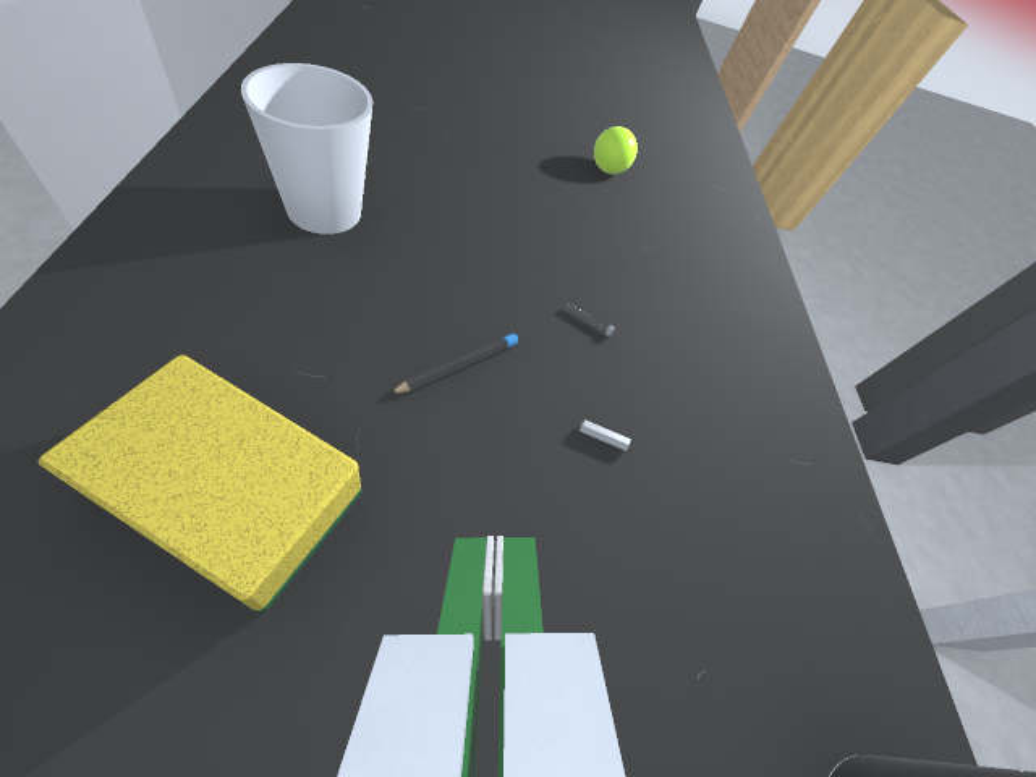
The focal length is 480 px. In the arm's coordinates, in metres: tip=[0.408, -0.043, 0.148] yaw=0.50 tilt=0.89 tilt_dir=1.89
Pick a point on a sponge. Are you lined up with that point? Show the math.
Sponge: at (211, 478)
Spot straight below the gripper: (461, 605)
Offset right in the image ≈ -0.110 m
Offset up in the image ≈ 0.041 m
Image right, in the arm's axes = (cos(yaw), sin(yaw)) = (cos(0.50), sin(0.50)) = (0.878, 0.479)
Image up, in the arm's axes = (-sin(yaw), cos(yaw)) = (-0.479, 0.878)
Move = offset right × image right + offset up × image up = -0.110 × (0.878, 0.479) + 0.041 × (-0.479, 0.878) = (-0.116, -0.017) m
New position = tip + move = (0.408, -0.043) + (-0.116, -0.017) = (0.292, -0.060) m
Length of the move = √((-0.116)² + (-0.017)²) = 0.117 m
Lined up (within 0.02 m)? 0.117 ≥ 0.02, so no
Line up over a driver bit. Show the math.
Driver bit: at (604, 434)
Spot straight below the gripper: (461, 605)
Offset right in the image ≈ 0.079 m
Offset up in the image ≈ 0.095 m
Image right, in the arm's axes = (cos(yaw), sin(yaw)) = (cos(0.50), sin(0.50)) = (0.878, 0.479)
Image up, in the arm's axes = (-sin(yaw), cos(yaw)) = (-0.479, 0.878)
Move = offset right × image right + offset up × image up = 0.079 × (0.878, 0.479) + 0.095 × (-0.479, 0.878) = (0.024, 0.121) m
New position = tip + move = (0.408, -0.043) + (0.024, 0.121) = (0.432, 0.078) m
Length of the move = √(0.024² + 0.121²) = 0.123 m
Lined up to begin with (within 0.02 m)? 0.123 ≥ 0.02, so no
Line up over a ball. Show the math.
Ball: at (615, 149)
Spot straight below the gripper: (461, 605)
Offset right in the image ≈ 0.116 m
Offset up in the image ≈ 0.377 m
Image right, in the arm's axes = (cos(yaw), sin(yaw)) = (cos(0.50), sin(0.50)) = (0.878, 0.479)
Image up, in the arm's axes = (-sin(yaw), cos(yaw)) = (-0.479, 0.878)
Move = offset right × image right + offset up × image up = 0.116 × (0.878, 0.479) + 0.377 × (-0.479, 0.878) = (-0.079, 0.387) m
New position = tip + move = (0.408, -0.043) + (-0.079, 0.387) = (0.329, 0.344) m
Length of the move = √((-0.079)² + 0.387²) = 0.395 m
Lined up to begin with (within 0.02 m)? 0.395 ≥ 0.02, so no
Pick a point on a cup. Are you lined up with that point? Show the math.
Cup: at (313, 154)
Spot straight below the gripper: (461, 605)
Offset right in the image ≈ -0.106 m
Offset up in the image ≈ 0.229 m
Image right, in the arm's axes = (cos(yaw), sin(yaw)) = (cos(0.50), sin(0.50)) = (0.878, 0.479)
Image up, in the arm's axes = (-sin(yaw), cos(yaw)) = (-0.479, 0.878)
Move = offset right × image right + offset up × image up = -0.106 × (0.878, 0.479) + 0.229 × (-0.479, 0.878) = (-0.203, 0.150) m
New position = tip + move = (0.408, -0.043) + (-0.203, 0.150) = (0.205, 0.107) m
Length of the move = √((-0.203)² + 0.150²) = 0.252 m
Lined up (within 0.02 m)? 0.252 ≥ 0.02, so no
